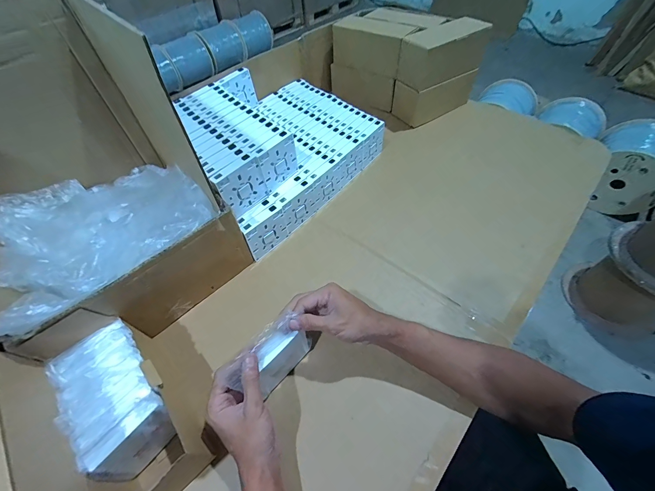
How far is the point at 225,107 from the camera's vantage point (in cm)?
58.7

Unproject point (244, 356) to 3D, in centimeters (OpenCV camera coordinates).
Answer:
(-10.2, 13.5, 35.4)

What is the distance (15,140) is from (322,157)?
50.8 centimetres

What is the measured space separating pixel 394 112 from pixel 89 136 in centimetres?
72.2

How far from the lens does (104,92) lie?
1.650 ft

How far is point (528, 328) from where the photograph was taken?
1.207 metres

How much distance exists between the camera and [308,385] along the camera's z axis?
431mm

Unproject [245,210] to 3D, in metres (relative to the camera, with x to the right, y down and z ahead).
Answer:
(-0.150, -0.064, 0.534)

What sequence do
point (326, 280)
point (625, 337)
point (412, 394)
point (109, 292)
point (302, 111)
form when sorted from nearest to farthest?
point (109, 292), point (412, 394), point (326, 280), point (302, 111), point (625, 337)

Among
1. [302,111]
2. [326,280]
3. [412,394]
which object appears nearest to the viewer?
[412,394]

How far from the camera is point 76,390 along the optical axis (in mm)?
348

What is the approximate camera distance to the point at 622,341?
1.128m

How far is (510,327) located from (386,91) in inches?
26.76

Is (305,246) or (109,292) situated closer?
(109,292)

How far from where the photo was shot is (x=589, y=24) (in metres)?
1.877

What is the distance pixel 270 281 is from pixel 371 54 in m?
0.665

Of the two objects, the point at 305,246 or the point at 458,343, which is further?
the point at 305,246

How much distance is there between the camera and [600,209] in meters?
1.537

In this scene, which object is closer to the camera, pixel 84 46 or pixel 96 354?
pixel 96 354

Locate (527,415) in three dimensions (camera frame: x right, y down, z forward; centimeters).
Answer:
(24.0, 20.4, 34.8)

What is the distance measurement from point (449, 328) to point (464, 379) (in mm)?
118

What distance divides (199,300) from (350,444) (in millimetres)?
332

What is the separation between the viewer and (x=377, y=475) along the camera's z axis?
38.3 cm
